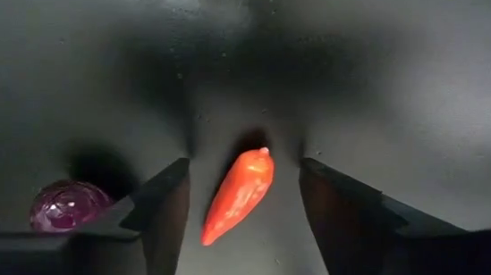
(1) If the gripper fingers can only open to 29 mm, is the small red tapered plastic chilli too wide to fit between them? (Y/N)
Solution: N
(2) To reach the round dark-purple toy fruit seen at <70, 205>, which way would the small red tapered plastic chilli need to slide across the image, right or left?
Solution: Left
